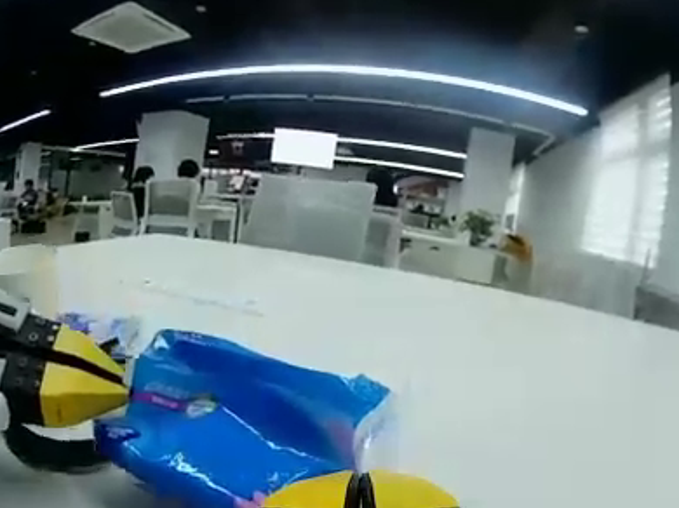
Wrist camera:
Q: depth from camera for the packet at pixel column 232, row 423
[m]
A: 0.147 metres
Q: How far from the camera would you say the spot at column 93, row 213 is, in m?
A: 3.978 metres
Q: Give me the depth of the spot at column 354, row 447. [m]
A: 0.130 metres
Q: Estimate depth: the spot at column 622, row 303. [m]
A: 1.099 metres
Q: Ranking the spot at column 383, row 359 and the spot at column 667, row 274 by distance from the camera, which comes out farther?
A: The spot at column 667, row 274
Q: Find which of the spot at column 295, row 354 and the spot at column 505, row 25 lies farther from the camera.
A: The spot at column 505, row 25
